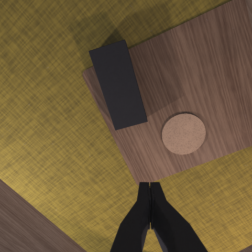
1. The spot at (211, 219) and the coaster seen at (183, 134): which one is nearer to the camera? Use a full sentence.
Of the coaster seen at (183, 134) and the spot at (211, 219), the one nearer the lens is the coaster seen at (183, 134).
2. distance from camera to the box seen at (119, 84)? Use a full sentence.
The z-distance from the camera to the box seen at (119, 84) is 31 centimetres.
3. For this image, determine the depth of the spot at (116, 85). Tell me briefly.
The spot at (116, 85) sits 31 centimetres from the camera.
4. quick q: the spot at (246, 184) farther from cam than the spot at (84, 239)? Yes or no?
no
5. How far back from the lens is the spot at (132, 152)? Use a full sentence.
Along the camera's viewing axis, the spot at (132, 152) is 39 centimetres out.
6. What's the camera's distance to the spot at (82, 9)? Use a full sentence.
The distance between the lens and the spot at (82, 9) is 32 centimetres.
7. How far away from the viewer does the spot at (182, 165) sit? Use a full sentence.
Seen from the camera, the spot at (182, 165) lies at a depth of 39 centimetres.
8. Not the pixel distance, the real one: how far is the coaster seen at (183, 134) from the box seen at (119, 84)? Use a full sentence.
The Euclidean distance from the coaster seen at (183, 134) to the box seen at (119, 84) measures 18 centimetres.
